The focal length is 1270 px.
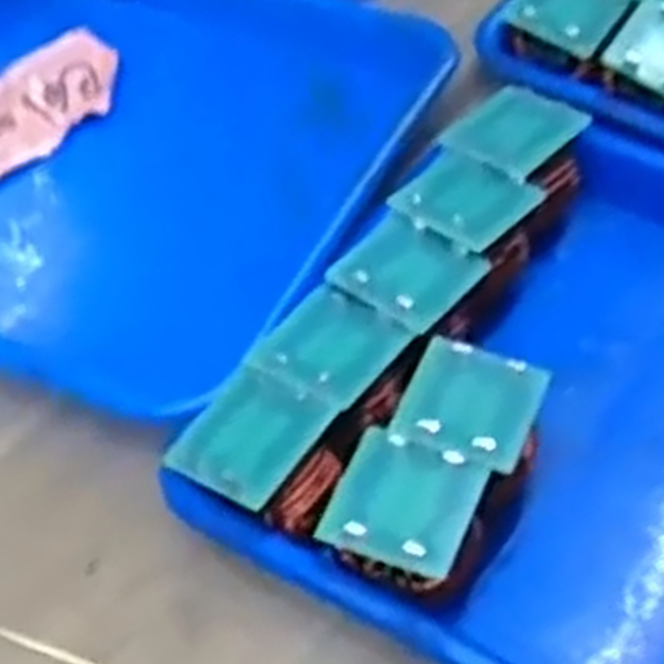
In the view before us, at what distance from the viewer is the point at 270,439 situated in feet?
1.411

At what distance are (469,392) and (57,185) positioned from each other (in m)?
0.248

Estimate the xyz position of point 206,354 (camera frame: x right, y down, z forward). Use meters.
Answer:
(-0.048, 0.009, 0.492)

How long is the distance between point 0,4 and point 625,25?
0.326m

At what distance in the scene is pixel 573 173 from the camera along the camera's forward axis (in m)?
0.534

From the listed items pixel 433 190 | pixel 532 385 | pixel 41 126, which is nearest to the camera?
pixel 532 385

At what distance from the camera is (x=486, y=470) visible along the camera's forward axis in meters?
0.422

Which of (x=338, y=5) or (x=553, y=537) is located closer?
(x=553, y=537)

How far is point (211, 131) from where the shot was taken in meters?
0.598

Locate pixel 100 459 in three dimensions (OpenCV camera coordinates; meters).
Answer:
(-0.089, 0.050, 0.502)

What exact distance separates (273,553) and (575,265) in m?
0.190

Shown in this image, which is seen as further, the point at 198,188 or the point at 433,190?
the point at 198,188

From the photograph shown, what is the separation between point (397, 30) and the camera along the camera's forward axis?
60.6 cm

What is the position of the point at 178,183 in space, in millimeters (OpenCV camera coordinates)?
(-68, -67, 582)

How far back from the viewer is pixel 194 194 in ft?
1.882

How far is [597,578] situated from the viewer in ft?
1.456

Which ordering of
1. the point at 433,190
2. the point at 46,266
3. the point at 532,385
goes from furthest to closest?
the point at 46,266 > the point at 433,190 > the point at 532,385

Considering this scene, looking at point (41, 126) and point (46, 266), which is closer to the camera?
point (46, 266)

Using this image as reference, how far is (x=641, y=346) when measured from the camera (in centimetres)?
51.3

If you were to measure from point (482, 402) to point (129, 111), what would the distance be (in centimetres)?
26.7

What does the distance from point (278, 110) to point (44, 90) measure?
125 millimetres

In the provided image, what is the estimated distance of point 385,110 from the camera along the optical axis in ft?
1.880

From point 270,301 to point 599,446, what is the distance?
0.459 feet
